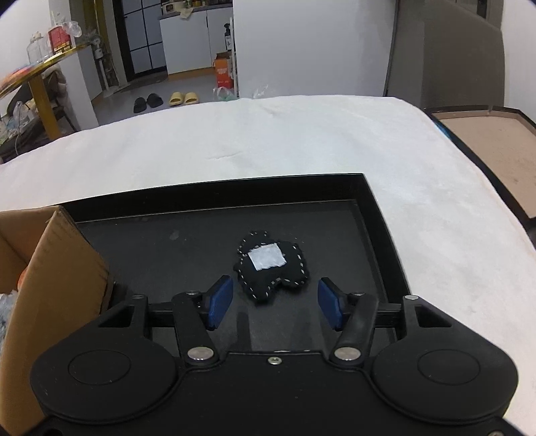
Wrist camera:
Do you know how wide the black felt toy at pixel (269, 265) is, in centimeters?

about 5.2 cm

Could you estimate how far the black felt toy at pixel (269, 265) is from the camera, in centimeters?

about 18.3 cm

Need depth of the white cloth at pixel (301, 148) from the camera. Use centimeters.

about 34.5 cm

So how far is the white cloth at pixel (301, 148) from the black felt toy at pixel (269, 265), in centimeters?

about 21.6 cm

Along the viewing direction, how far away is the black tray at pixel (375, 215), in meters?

about 0.207 m

